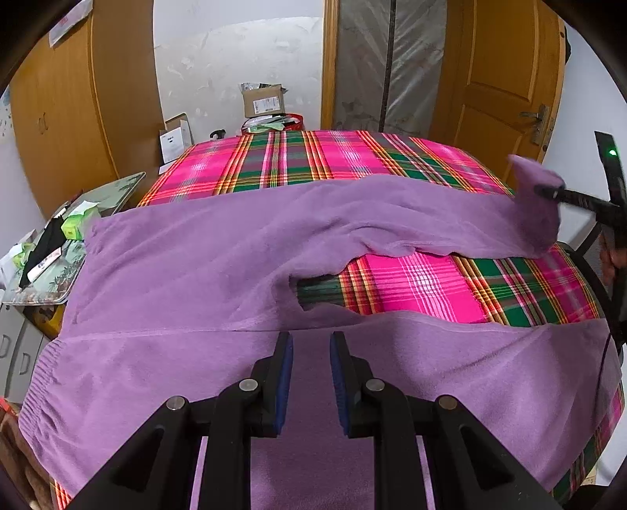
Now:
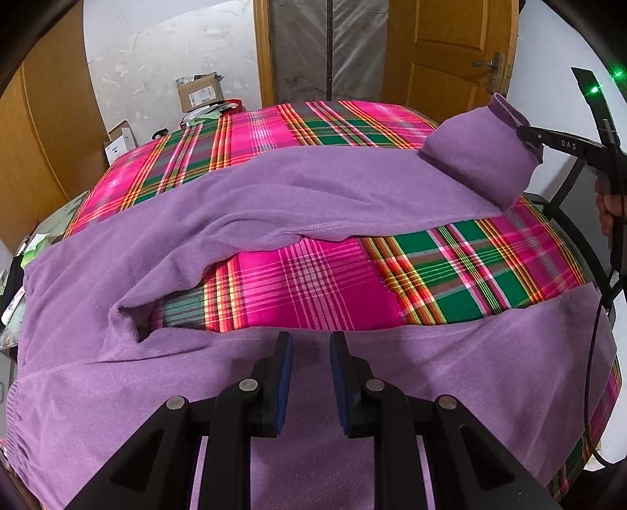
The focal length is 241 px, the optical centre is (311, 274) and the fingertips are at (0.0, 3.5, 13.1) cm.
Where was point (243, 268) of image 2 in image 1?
[372, 267]
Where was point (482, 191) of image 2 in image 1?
[529, 236]
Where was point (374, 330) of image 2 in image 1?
[473, 323]
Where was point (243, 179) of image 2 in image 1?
[359, 194]
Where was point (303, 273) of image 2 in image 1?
[419, 278]
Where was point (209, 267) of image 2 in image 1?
[349, 261]
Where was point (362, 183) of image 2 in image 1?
[452, 214]
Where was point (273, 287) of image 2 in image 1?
[399, 285]
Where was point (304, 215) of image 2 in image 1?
[421, 231]
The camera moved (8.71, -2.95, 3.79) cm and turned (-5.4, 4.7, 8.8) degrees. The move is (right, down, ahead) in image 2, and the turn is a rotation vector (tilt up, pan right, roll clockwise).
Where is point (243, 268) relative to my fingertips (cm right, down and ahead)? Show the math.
Match in image 1: (372, 267)
Lens distortion: small
With the camera's turn undone = (372, 267) rotated by (5.4, -4.7, -8.8) degrees = (348, 237)
Parallax in x = 348 - 243 = 105 px
Pixels from centre = 348 - 311 = 37 px
Depth = (focal length · move right - pixels from centre · move ahead) / parallax = (241 · 8.71 - 37 · 3.79) / 105 = (2099.11 - 140.23) / 105 = 1958.88 / 105 = 18.7 cm
Right of the camera = (x - centre x) · depth / focal length = (243 - 311) · 18.7 / 241 = -5.3 cm
Down from the camera = (y - centre y) · depth / focal length = (268 - 274) · 18.7 / 241 = -0.5 cm
Offset = (right, down, depth) - fingertips = (-5.3, -0.5, 18.7) - (0.0, 3.5, 13.1) = (-5.3, -4.0, 5.6) cm
Between the fingers? no
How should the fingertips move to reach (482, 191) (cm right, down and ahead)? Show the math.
Match in image 1: (529, 236)
Lens distortion: too large to triangulate
Depth by eye ≈ 22.8 cm
Right of the camera ≈ 20.9 cm
Down from the camera ≈ -10.2 cm
Offset = (right, down, depth) - fingertips = (20.9, -10.2, 22.8) - (0.0, 3.5, 13.1) = (20.9, -13.7, 9.7) cm
Between the fingers? no
